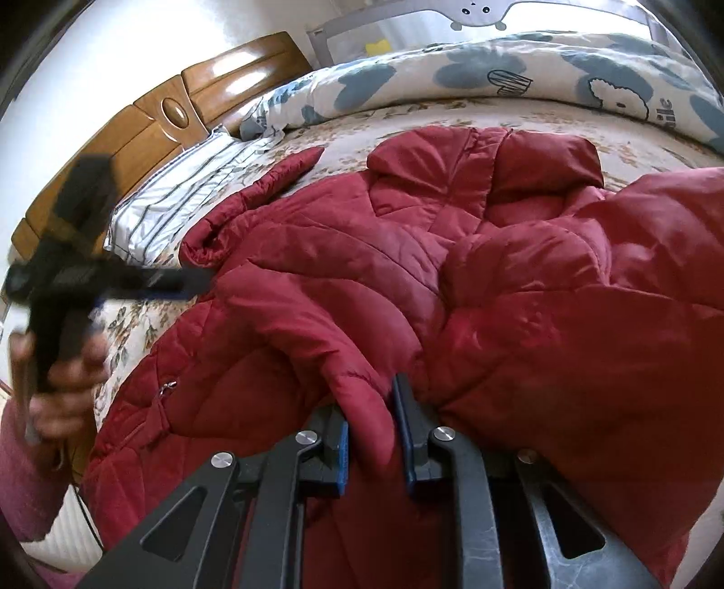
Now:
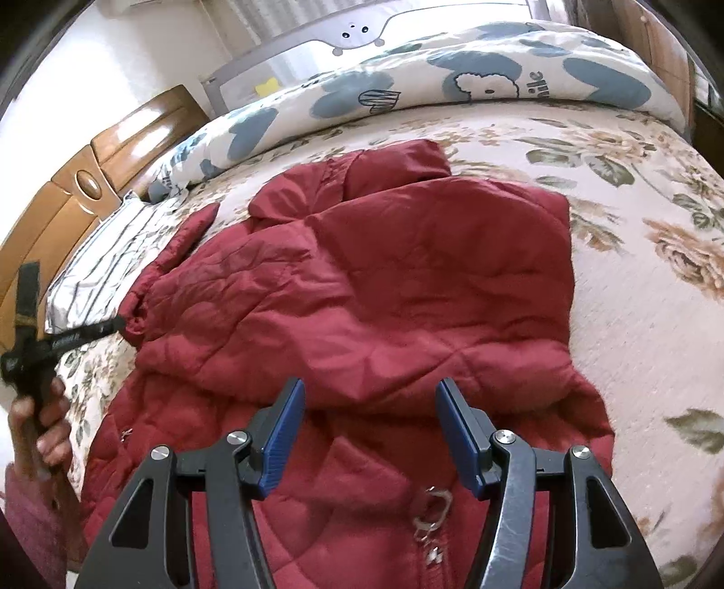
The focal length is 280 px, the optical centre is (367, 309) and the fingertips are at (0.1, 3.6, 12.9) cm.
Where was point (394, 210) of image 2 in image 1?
[579, 209]
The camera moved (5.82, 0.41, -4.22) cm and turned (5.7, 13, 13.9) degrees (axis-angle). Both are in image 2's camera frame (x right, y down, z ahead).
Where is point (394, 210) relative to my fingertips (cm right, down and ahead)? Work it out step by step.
Match in image 1: (579, 209)
Lens distortion: too large to triangulate
Estimated depth ≈ 18.7 cm
Right of the camera ≈ 1.9 cm
Down from the camera ≈ -7.0 cm
From the fingertips = (right, down, depth) - fingertips = (1.9, -7.0, 18.7) - (0.1, 3.6, 12.9) = (1.8, -10.6, 5.8) cm
If I closed now, would that point be between the fingertips? no
